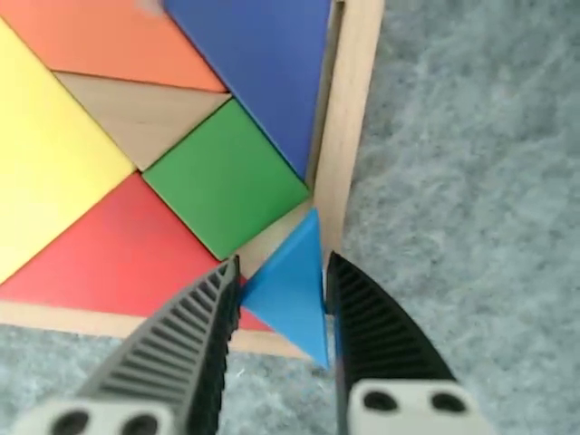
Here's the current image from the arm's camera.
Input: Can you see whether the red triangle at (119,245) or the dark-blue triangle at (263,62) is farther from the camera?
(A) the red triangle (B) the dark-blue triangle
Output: (A) the red triangle
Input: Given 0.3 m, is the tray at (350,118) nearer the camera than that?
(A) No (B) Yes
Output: (B) Yes
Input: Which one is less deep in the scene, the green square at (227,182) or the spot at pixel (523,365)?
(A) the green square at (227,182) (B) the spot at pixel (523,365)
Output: (A) the green square at (227,182)
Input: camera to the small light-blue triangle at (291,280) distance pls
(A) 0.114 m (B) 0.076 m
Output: (A) 0.114 m
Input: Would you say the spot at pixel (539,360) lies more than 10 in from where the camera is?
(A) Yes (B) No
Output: (B) No
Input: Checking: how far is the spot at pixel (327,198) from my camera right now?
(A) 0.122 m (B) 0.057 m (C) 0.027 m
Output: (A) 0.122 m
